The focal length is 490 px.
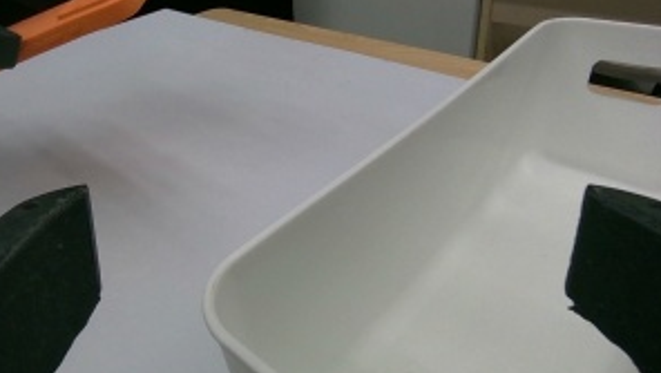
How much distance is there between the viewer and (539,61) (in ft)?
0.956

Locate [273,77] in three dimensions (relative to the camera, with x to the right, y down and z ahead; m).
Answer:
(-0.058, -0.111, 0.484)

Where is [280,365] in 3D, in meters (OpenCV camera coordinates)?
(-0.018, 0.063, 0.173)

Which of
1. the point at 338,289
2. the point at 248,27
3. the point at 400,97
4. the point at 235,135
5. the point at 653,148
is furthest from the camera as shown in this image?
the point at 248,27

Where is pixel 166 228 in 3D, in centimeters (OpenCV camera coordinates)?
(-10.2, 2.6, 29.5)

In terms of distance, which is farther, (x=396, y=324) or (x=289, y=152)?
(x=289, y=152)

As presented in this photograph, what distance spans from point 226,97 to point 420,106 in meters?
0.178

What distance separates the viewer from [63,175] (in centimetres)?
35.0

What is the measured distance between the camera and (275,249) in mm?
150

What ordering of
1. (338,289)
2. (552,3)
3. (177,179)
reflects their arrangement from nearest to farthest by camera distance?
(338,289) → (177,179) → (552,3)

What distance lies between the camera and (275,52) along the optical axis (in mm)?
539

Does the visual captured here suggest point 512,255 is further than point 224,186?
No

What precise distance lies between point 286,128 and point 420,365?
230mm

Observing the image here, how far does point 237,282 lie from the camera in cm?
13.9

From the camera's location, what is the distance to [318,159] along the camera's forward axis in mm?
354

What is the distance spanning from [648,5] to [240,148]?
1.286 m

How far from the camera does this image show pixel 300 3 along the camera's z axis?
184.2 centimetres

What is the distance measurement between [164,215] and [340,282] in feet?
0.533

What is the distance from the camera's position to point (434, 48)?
1.627m

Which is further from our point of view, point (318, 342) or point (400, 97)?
point (400, 97)

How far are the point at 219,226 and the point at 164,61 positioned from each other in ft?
1.043

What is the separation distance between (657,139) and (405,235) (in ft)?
0.565

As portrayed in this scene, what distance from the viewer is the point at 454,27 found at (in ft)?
5.081
